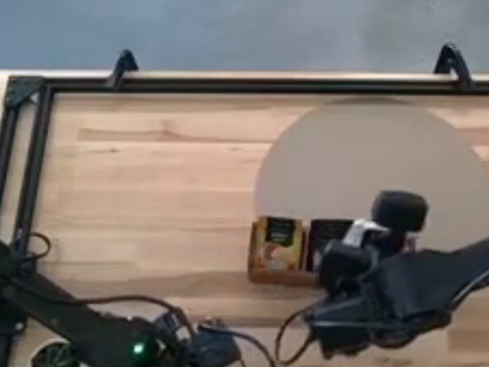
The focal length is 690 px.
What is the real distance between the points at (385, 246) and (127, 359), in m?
0.331
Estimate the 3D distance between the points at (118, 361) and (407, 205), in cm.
37.2
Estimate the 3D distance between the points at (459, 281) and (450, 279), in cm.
0.9
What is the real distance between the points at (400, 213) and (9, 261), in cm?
43.4
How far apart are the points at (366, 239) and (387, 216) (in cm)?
6.1
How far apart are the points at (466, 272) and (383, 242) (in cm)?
18.6
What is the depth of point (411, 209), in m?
0.821
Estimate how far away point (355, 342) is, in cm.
75.3
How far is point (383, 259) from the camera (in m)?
0.825
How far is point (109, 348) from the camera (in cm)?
73.2
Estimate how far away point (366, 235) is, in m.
0.865
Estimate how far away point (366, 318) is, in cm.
74.2
